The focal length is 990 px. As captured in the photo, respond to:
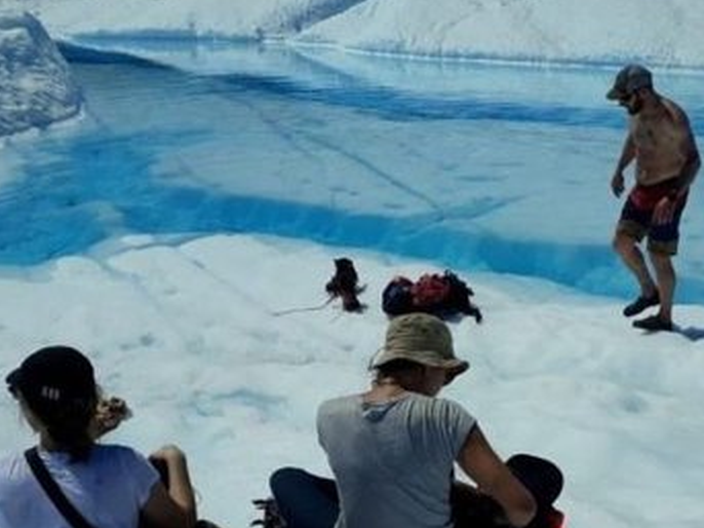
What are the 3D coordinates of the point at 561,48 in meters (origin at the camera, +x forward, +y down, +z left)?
(32.96, -7.23, -7.02)

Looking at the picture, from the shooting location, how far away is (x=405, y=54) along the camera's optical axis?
122 feet

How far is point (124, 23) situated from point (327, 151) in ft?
123

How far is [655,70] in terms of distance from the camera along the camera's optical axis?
1197 inches

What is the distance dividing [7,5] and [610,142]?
14789mm

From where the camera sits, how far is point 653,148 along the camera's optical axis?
6.35 meters

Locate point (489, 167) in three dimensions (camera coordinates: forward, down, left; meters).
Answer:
(13.80, -1.35, -1.92)

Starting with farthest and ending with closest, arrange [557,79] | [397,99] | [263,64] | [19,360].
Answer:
[263,64] → [557,79] → [397,99] → [19,360]

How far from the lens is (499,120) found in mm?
19265

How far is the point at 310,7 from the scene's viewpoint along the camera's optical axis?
47.2 m

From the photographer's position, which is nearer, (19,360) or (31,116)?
(19,360)

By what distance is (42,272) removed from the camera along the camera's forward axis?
939 centimetres

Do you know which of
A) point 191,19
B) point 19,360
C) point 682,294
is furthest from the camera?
point 191,19

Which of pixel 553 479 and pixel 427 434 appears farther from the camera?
pixel 553 479

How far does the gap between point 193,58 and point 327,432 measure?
117 ft

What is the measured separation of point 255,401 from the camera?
6100 mm

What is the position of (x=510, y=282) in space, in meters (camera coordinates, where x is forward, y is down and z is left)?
(8.72, 0.16, -1.40)

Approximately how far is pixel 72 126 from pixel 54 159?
3140 millimetres

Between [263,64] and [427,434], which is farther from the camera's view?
[263,64]

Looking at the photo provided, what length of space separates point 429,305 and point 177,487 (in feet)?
14.4

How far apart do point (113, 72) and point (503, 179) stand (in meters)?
20.4

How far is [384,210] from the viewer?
11.4m

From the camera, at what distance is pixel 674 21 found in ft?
105
